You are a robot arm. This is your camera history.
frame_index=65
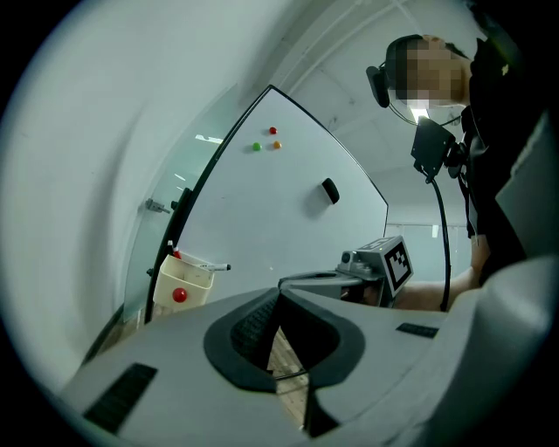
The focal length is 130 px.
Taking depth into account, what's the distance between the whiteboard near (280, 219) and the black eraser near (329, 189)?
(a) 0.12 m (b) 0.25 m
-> b
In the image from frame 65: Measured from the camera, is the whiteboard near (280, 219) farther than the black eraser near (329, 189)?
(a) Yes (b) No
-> b
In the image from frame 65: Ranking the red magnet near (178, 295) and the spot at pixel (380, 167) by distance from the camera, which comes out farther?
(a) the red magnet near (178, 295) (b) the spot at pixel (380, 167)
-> b
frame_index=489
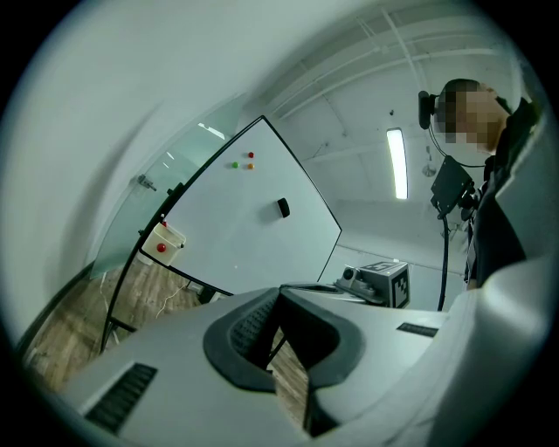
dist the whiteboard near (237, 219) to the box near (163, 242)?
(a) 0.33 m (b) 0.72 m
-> a
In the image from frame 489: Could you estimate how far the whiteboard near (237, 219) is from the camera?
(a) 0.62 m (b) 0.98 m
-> a
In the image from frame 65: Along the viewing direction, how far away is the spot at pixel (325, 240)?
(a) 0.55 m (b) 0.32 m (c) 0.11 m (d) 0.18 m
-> a
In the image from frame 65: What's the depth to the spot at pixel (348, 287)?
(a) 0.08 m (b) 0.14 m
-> b
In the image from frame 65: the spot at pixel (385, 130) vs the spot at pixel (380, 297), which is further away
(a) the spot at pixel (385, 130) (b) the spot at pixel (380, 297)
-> a
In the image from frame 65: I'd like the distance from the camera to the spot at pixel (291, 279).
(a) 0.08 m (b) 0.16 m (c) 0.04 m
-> b
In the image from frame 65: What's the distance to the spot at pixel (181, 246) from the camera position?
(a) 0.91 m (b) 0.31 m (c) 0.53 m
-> b
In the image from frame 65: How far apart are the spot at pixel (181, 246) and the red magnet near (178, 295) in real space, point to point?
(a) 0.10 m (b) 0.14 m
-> b
